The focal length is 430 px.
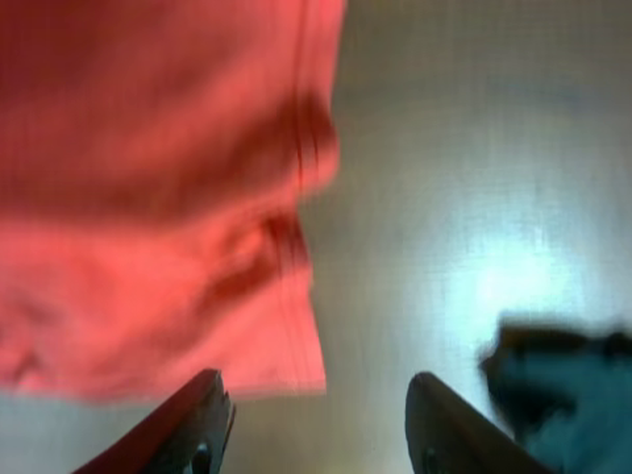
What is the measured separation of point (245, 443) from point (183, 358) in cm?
8.3

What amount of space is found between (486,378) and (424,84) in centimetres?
16.7

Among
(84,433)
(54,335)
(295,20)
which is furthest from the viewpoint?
(84,433)

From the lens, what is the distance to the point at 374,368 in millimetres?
240

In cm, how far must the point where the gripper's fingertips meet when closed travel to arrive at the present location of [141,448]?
4.3

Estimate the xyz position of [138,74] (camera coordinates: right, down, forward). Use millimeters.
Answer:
(-72, -66, 172)

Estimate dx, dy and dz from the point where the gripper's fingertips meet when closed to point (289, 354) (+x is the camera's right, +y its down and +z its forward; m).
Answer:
(-0.014, 0.029, 0.137)

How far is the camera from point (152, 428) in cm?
6.6

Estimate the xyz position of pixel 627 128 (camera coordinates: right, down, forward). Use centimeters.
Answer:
(13.1, -4.6, 17.8)

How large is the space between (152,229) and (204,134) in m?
0.049

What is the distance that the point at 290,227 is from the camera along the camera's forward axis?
0.199 m

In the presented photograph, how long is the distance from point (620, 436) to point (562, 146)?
195 millimetres

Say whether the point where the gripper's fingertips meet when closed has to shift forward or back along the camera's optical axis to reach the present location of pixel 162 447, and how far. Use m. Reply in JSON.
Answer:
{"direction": "back", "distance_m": 0.035}

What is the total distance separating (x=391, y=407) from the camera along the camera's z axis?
0.254 m

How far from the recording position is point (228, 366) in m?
0.236

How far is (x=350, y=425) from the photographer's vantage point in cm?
26.2

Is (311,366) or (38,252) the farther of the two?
(311,366)

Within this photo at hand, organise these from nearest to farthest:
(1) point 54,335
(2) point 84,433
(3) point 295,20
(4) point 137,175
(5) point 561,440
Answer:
(3) point 295,20
(4) point 137,175
(1) point 54,335
(5) point 561,440
(2) point 84,433

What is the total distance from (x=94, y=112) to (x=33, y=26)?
36 mm

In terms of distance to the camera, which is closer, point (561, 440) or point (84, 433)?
point (561, 440)

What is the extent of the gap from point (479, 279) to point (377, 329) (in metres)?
0.059

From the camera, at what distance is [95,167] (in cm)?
18.7

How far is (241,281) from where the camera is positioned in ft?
0.685

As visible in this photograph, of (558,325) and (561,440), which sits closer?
(558,325)

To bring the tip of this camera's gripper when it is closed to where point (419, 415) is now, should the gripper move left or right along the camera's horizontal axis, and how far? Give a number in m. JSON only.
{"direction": "right", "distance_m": 0.021}

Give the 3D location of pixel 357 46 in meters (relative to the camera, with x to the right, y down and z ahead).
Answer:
(0.016, -0.074, 0.166)

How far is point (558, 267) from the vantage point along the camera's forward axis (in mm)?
210
